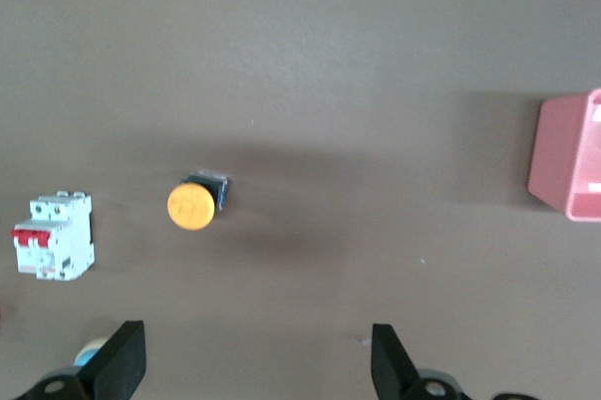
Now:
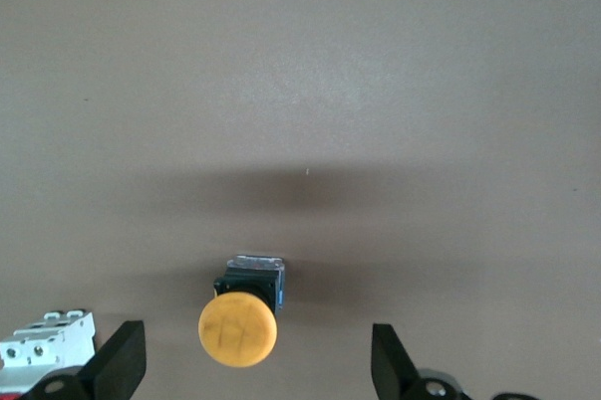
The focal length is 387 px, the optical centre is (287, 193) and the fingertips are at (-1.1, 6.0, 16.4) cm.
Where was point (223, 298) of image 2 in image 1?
[185, 185]
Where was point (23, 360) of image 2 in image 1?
[45, 216]
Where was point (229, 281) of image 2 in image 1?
[190, 180]
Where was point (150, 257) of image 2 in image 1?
[136, 162]
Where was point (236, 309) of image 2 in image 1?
[192, 193]
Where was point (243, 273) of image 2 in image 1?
[200, 179]
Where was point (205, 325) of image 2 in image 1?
[172, 200]
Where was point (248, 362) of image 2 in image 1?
[195, 226]
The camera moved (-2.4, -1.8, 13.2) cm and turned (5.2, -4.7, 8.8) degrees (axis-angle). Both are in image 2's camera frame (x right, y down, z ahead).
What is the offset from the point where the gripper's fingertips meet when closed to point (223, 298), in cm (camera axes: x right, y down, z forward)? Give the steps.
Match in image 1: (185, 185)
Lens distortion: small
With the camera's turn undone = (185, 185) rotated by (-5.2, 4.7, -8.8) degrees = (221, 233)
Shift in y = 233 − 298 = -65 px
Pixels from centre = 233 − 193 = 40 px
Depth = (focal length × move down − pixels from centre × move ahead) / shift = (387 × (-1.8) − 40 × 13.2) / (-65) = (-696.6 − 528) / (-65) = -1224.6 / (-65) = 18.8 cm
Right of the camera = (x − centre x) × depth / focal length = (223 − 287) × 18.8 / 387 = -3.1 cm
Down from the camera = (y − centre y) × depth / focal length = (298 − 193) × 18.8 / 387 = 5.1 cm
Offset = (right, down, depth) − fingertips = (-3.1, 5.1, 18.8) − (-1.1, 6.0, 16.4) = (-2.0, -0.9, 2.4) cm
Between the fingers? no
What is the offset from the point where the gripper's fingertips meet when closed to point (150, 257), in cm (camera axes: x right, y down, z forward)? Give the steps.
Match in image 1: (136, 162)
Lens distortion: small
With the camera's turn undone = (136, 162) rotated by (-5.2, 4.7, -8.8) degrees = (171, 218)
Shift in y = 218 − 257 = -39 px
Pixels from centre = 218 − 193 = 25 px
Depth = (focal length × move down − pixels from centre × move ahead) / shift = (387 × (-1.8) − 25 × 13.2) / (-39) = (-696.6 − 330) / (-39) = -1026.6 / (-39) = 26.3 cm
Right of the camera = (x − centre x) × depth / focal length = (150 − 287) × 26.3 / 387 = -9.3 cm
Down from the camera = (y − centre y) × depth / focal length = (257 − 193) × 26.3 / 387 = 4.3 cm
Offset = (right, down, depth) − fingertips = (-9.3, 4.3, 26.3) − (-1.1, 6.0, 16.4) = (-8.2, -1.7, 9.9) cm
Between the fingers? no
